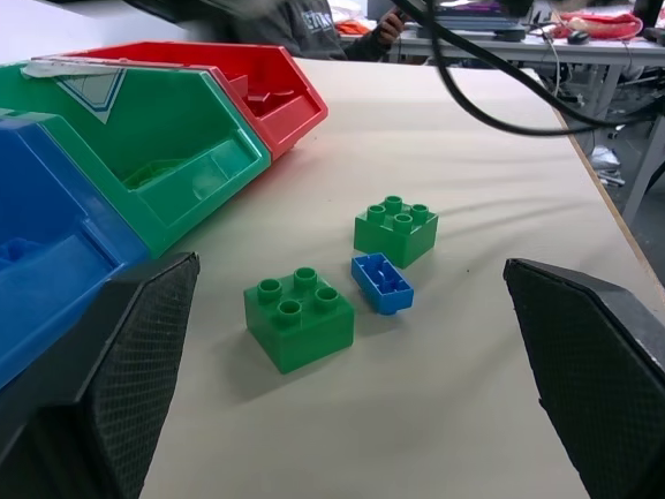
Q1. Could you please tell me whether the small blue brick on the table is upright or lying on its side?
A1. Lying on its side

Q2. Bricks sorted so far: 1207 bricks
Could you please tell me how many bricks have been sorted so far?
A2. So far, 1207 bricks have been sorted.

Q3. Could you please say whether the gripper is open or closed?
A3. It is open

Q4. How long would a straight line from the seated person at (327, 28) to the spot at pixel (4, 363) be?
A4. 132.4 cm.

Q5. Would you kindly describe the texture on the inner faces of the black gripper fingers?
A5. A fine grid-like texture

